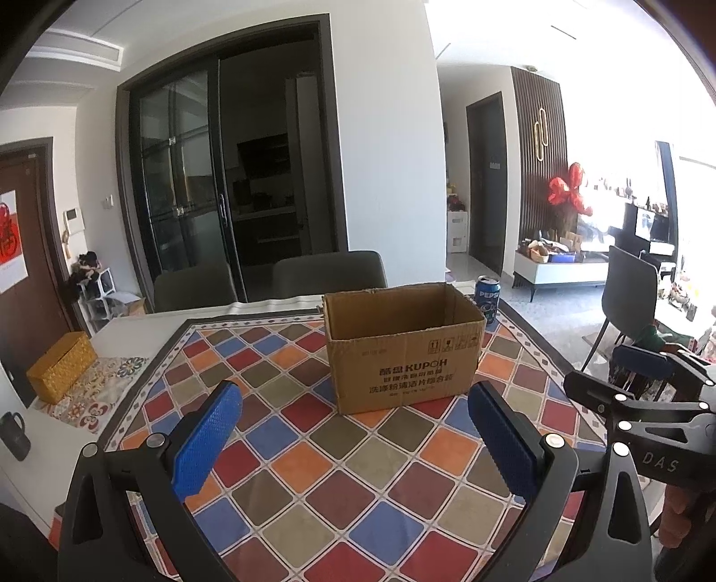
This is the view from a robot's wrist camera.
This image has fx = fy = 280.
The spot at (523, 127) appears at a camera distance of 1.80 meters.
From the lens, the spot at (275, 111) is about 2.78 meters away.
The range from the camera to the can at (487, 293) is 0.58 meters.
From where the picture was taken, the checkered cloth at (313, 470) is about 0.32 meters away.
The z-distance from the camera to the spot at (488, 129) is 2.53 meters.
